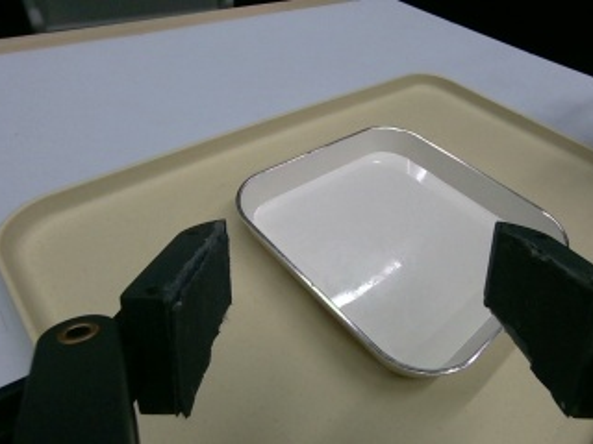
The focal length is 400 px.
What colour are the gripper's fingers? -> Black
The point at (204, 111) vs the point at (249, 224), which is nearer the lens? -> point at (249, 224)
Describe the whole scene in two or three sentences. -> A shallow white tray with a shiny metallic rim sits empty on a larger beige tray, which rests on a pale table. Two dark gripper fingers reach in from the lower left and lower right of the view.
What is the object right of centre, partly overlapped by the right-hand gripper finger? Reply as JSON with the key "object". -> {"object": "shallow white tray with a shiny metallic rim"}
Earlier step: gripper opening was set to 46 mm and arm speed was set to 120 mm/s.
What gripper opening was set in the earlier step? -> 46 mm
